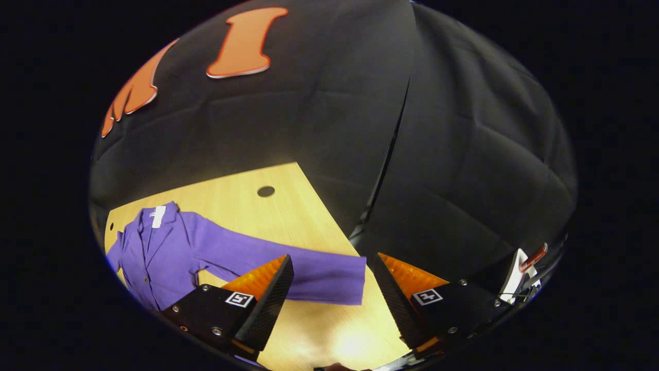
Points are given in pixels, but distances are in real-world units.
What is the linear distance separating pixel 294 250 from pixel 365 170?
516 millimetres

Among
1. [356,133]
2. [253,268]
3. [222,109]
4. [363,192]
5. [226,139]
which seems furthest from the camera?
[363,192]

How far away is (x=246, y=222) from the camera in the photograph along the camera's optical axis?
372 millimetres

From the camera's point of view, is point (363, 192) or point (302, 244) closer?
point (302, 244)

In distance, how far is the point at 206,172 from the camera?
462 millimetres

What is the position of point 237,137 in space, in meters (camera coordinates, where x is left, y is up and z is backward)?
(0.280, 0.182, -0.426)

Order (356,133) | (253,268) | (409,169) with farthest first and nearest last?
(409,169), (356,133), (253,268)

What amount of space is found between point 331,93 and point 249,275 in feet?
1.687

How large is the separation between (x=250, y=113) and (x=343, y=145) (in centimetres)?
34.1

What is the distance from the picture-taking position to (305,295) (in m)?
0.233

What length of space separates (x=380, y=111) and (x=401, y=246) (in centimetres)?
75.5

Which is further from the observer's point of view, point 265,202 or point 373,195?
point 373,195

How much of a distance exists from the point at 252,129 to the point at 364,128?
37.5 cm

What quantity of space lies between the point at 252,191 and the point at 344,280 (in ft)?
1.266

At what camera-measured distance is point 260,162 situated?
0.546 m

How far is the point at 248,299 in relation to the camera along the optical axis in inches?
2.49

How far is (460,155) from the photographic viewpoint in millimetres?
413

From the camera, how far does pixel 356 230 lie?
1.133 meters

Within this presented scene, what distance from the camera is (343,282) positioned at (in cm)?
26.0

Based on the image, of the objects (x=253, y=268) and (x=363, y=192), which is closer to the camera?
(x=253, y=268)

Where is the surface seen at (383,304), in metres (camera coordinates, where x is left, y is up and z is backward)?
(-0.100, -0.238, -0.224)

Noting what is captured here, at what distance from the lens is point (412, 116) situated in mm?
496

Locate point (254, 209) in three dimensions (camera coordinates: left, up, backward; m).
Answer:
(0.203, -0.058, -0.415)
